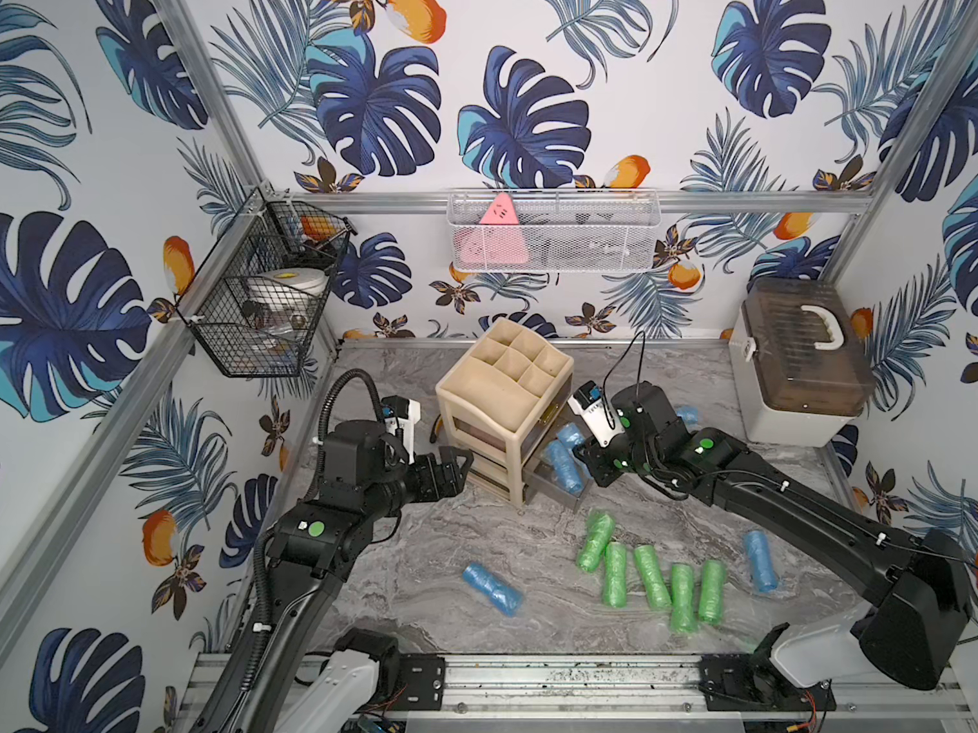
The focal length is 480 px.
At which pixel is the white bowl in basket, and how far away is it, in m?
(290, 289), 0.807 m
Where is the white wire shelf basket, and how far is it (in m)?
(517, 230), 0.934 m
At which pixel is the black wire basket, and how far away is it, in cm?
(257, 303), 81.9 cm
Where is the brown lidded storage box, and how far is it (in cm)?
(800, 353), 100.6 cm
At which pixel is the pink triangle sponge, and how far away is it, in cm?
(494, 241), 89.1 cm
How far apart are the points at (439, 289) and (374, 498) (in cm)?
71.1
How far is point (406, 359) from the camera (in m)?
1.209
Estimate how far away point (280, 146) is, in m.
0.880
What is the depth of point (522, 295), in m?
1.188
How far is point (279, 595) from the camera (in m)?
0.452
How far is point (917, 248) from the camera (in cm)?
79.8
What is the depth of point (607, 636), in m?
0.810
